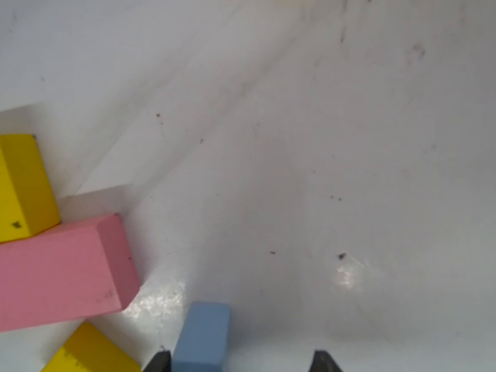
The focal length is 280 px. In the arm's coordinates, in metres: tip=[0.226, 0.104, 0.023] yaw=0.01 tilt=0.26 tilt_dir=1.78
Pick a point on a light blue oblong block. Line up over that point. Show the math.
Light blue oblong block: pixel (199, 356)
Spot straight below the gripper: (243, 339)
Offset right in the picture ≈ -0.012 m
Offset up in the picture ≈ 0.013 m (measured parallel to the ground, though from here the point appears below the landing spot)
Picture right, in the arm's axes = (cos(yaw), sin(yaw)) = (cos(0.01), sin(0.01)) = (1.000, 0.010)
Picture up, in the arm's axes = (-sin(yaw), cos(yaw)) = (-0.010, 1.000)
Move = offset right * picture right + offset up * picture up = -0.012 * (1.000, 0.010) + 0.013 * (-0.010, 1.000) = (-0.012, 0.013) m
New position = tip + move = (0.226, 0.104) + (-0.012, 0.013) = (0.214, 0.117) m
Distance to move = sqrt((-0.012)^2 + 0.013^2) = 0.018 m
Already lined up (within 0.02 m)? 0.018 < 0.02, so yes
